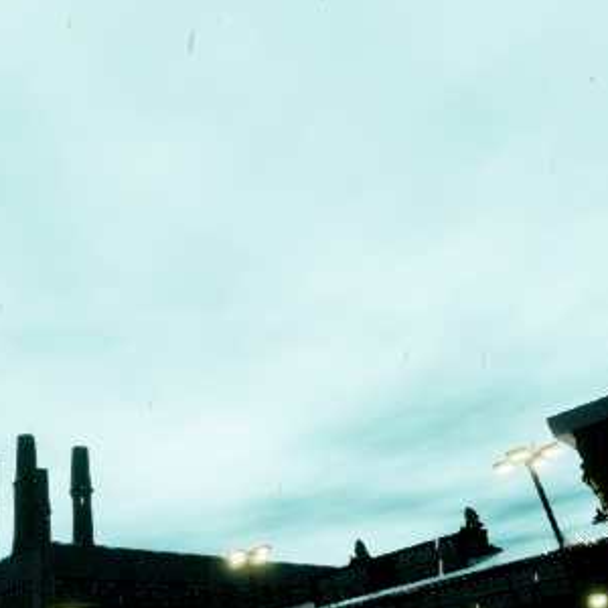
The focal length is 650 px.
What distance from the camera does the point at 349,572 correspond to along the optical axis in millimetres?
41472

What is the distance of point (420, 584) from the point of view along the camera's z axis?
3595 cm

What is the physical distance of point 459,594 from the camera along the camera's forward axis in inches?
1353

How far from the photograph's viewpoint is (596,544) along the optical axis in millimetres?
31579

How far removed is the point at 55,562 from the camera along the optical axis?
4112 cm

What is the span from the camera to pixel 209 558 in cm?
5293

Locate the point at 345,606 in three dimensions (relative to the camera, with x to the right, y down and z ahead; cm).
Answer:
(209, 1785, 3731)

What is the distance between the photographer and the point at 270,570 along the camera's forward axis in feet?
192

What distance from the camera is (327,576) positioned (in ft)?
138

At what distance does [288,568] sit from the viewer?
201 ft
